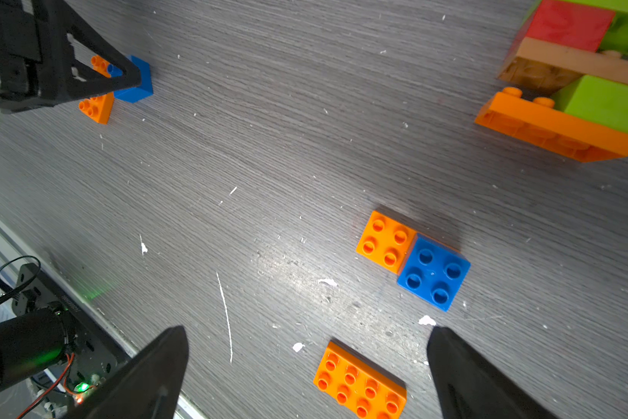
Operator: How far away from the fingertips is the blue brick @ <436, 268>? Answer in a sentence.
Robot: Measured at the fingertips, my distance to the blue brick @ <436, 268> is 3.7 inches.
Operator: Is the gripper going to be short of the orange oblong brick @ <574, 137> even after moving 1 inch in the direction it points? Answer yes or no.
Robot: yes
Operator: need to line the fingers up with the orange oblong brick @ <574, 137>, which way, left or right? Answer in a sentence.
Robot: To center on the orange oblong brick @ <574, 137>, the arm must translate right.
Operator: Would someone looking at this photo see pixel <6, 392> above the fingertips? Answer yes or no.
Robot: No.
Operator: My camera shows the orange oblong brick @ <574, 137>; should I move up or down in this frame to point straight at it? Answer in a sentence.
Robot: To line up on the orange oblong brick @ <574, 137>, the camera view shows the gripper should go up.
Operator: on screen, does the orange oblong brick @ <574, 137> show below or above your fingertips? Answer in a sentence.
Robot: In the picture, the orange oblong brick @ <574, 137> is above the fingertips.
